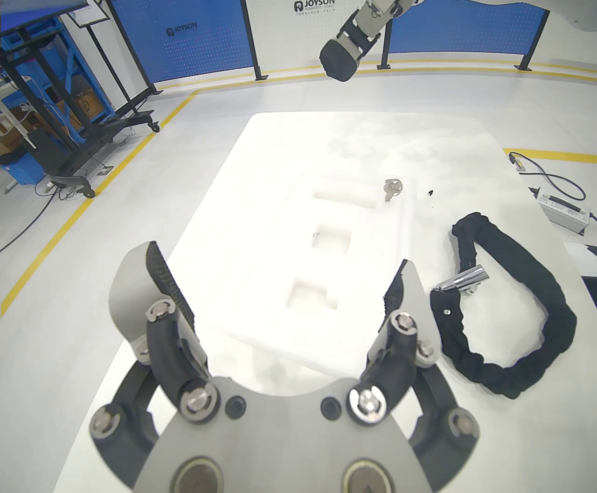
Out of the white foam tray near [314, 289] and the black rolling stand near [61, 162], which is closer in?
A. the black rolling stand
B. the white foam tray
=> B
